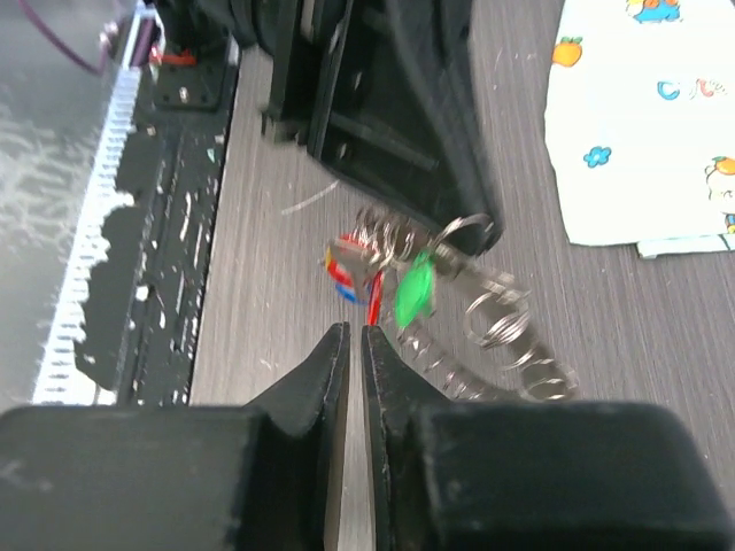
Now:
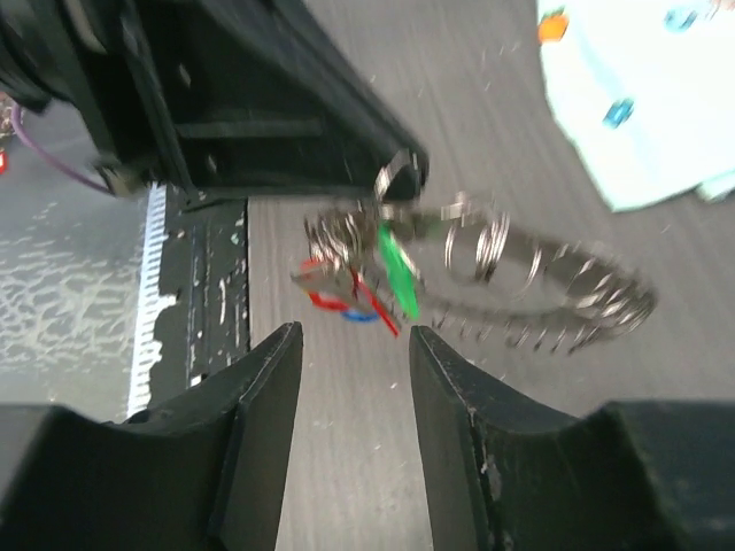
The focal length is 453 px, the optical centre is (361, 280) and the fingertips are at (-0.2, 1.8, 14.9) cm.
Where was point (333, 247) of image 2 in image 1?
[383, 245]
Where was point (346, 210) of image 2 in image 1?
[412, 229]
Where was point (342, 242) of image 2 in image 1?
[392, 246]
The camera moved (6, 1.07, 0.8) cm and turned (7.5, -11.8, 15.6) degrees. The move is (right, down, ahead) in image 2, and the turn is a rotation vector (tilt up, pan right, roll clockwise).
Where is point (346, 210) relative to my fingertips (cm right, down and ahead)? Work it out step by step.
Match in image 1: (412, 229)
Lens distortion: small
Corrected for the turn = (412, 229) rotated by (-7.5, 11.8, -15.6) degrees = (500, 262)
Shift in x = 500 - 346 = 154 px
Pixels from centre = 500 - 361 = 139 px
Depth = (focal length · move right - pixels from centre · move ahead) / shift = (453 · 6 - 139 · 0.8) / 154 = (2718 - 111.2) / 154 = 2606.8 / 154 = 16.9 cm
Right of the camera = (x - centre x) · depth / focal length = (346 - 361) · 16.9 / 453 = -0.6 cm
Down from the camera = (y - centre y) · depth / focal length = (210 - 280) · 16.9 / 453 = -2.6 cm
From the fingertips = (right, down, depth) - fingertips = (-0.6, -2.6, 16.9) - (-0.2, 1.8, 14.9) = (-0.4, -4.4, 2.0) cm
Between the fingers? no
